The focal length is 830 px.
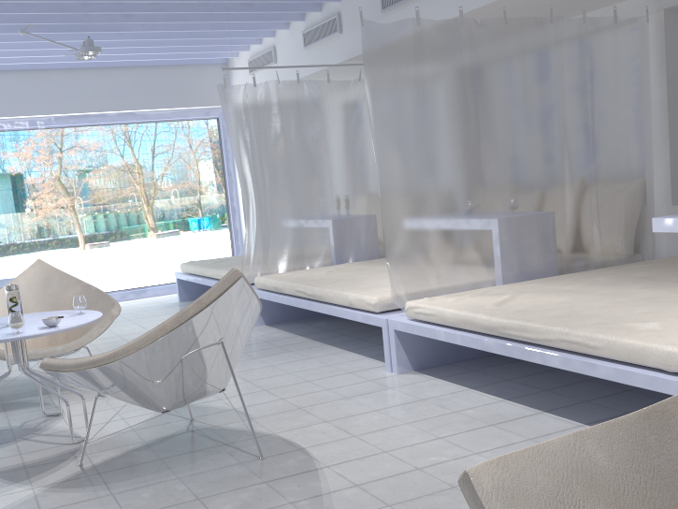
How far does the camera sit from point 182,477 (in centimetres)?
309

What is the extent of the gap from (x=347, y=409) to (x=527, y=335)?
0.93 metres

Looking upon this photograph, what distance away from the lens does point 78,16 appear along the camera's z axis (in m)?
6.46

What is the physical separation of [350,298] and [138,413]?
139cm

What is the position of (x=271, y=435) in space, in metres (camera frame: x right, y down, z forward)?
(-0.29, 0.78, 3.52)

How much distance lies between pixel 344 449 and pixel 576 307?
122 centimetres

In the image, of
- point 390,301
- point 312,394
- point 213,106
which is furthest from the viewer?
point 213,106

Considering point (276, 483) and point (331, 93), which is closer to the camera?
point (276, 483)

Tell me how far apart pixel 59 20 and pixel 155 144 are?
4287mm

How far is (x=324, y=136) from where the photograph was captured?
662 cm

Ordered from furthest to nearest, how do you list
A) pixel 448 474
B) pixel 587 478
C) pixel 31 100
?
1. pixel 31 100
2. pixel 448 474
3. pixel 587 478

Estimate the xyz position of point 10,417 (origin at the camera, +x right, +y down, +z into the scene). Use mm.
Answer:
(-1710, 849, 4251)

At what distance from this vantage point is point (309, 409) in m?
3.89

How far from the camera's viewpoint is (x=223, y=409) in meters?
4.03

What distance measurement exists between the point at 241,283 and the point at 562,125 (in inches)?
101

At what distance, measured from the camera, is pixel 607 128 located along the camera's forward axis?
5.05 metres

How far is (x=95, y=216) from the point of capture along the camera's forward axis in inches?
408

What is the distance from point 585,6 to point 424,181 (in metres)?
1.85

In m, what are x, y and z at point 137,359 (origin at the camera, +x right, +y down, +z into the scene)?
(-0.75, 0.39, 3.05)

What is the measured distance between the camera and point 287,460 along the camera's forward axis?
3.17 meters

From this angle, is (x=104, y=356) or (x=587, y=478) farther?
(x=104, y=356)

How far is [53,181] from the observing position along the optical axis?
33.2ft

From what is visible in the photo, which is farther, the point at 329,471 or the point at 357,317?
the point at 357,317
